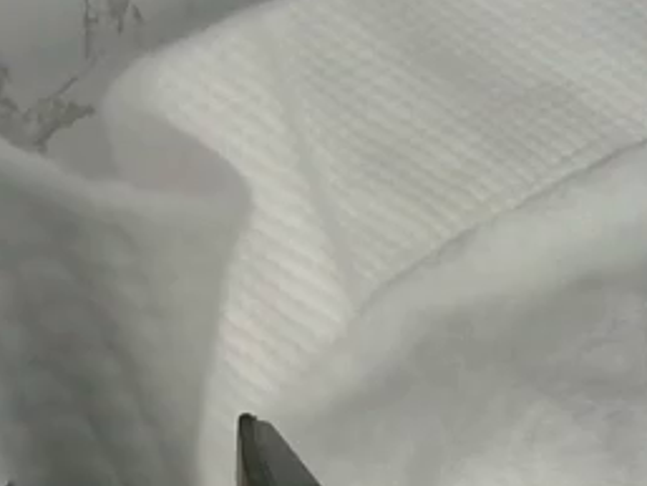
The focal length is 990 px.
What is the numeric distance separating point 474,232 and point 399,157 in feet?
0.096

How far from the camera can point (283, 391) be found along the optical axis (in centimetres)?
23.1

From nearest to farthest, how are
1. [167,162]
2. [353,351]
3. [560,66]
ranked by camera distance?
[167,162] < [353,351] < [560,66]

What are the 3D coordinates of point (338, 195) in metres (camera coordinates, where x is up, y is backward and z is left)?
(0.011, -0.241, -0.003)

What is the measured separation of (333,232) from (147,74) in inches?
2.27

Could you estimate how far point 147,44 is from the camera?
242mm

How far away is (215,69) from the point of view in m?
0.226

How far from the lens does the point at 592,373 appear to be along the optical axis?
0.265 m

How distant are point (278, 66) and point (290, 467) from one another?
13.3 cm

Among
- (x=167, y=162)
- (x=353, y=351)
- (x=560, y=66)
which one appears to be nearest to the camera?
(x=167, y=162)

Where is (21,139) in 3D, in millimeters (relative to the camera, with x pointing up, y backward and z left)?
(24, -227, 71)

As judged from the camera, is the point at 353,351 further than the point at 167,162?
Yes

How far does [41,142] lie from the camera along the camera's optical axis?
9.05 inches

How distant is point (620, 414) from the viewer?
26.3 cm

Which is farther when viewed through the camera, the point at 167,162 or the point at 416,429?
the point at 416,429

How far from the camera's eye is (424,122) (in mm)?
255

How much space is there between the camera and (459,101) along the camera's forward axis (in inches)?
10.27

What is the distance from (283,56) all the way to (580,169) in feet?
0.300

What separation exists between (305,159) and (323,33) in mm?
32

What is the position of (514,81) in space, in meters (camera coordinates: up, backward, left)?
(0.041, -0.270, -0.048)

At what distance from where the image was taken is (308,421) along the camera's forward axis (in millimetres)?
237
